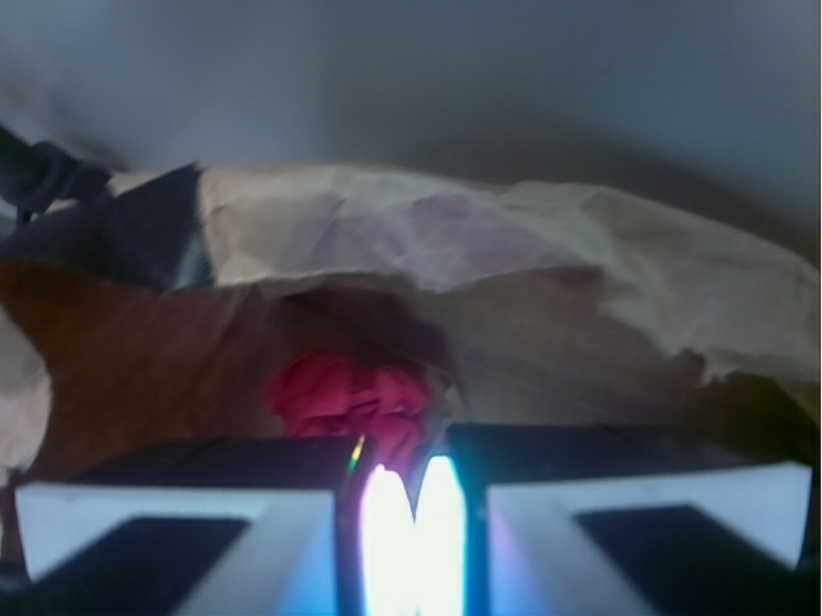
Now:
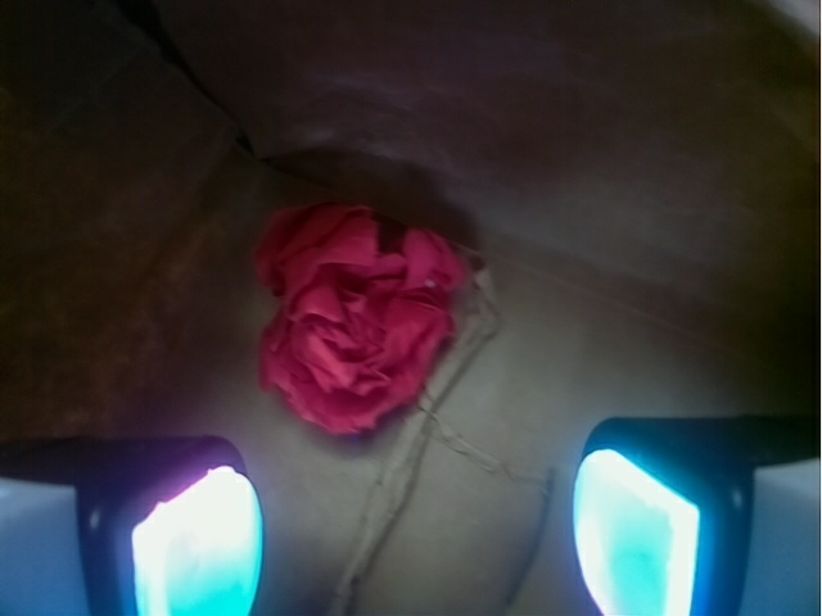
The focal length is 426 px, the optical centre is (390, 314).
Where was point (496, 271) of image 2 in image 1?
[466, 378]
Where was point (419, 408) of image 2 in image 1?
hidden
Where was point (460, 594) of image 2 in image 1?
out of view
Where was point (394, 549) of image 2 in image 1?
out of view
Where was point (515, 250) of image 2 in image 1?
[481, 358]
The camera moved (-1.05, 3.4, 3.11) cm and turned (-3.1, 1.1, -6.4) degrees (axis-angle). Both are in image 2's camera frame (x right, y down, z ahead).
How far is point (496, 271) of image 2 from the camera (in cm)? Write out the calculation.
Same point in image 1: (466, 378)
Lens distortion: small
Without the rotation = (466, 378) rotated by (3.1, -1.1, 6.4) degrees = (451, 362)
Parallax in y = 362 - 271 = 91 px
Pixels from centre = 362 - 314 = 48 px
Depth = (focal length · move down - pixels from centre · move ahead) / parallax = (426 · 3.4 - 48 · 3.11) / 91 = (1448.4 - 149.28) / 91 = 1299.12 / 91 = 14.3 cm
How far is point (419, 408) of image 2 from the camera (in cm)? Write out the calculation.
Same point in image 1: hidden, so can't triangulate
Depth by eye ≈ 14.2 cm
